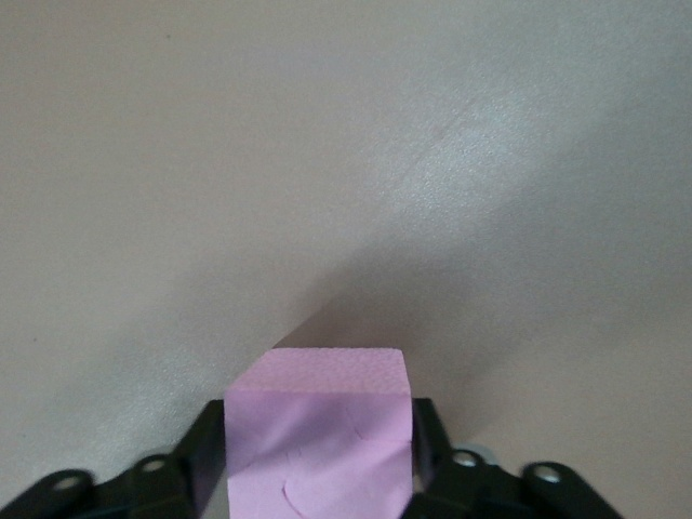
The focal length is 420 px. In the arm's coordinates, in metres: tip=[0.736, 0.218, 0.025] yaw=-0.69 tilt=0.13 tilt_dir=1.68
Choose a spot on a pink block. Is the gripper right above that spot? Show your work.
Pink block: at (320, 422)
Going straight down, the gripper lands at: (320, 413)
Gap right in the image ≈ 0.004 m
Gap up in the image ≈ 0.009 m (measured in the arm's xy plane; from this camera angle, the point appears below the landing spot)
Image right, in the arm's axes = (cos(yaw), sin(yaw)) = (cos(-0.69), sin(-0.69)) = (0.771, -0.637)
Image up, in the arm's axes = (-sin(yaw), cos(yaw)) = (0.637, 0.771)
Move = gap right × image right + gap up × image up = 0.004 × (0.771, -0.637) + 0.009 × (0.637, 0.771) = (0.009, 0.004) m
Target = tip + move = (0.736, 0.218) + (0.009, 0.004) = (0.745, 0.222) m
Length of the move = √(0.009² + 0.004²) = 0.010 m
Lined up (within 0.02 m)? 0.010 < 0.02, so yes
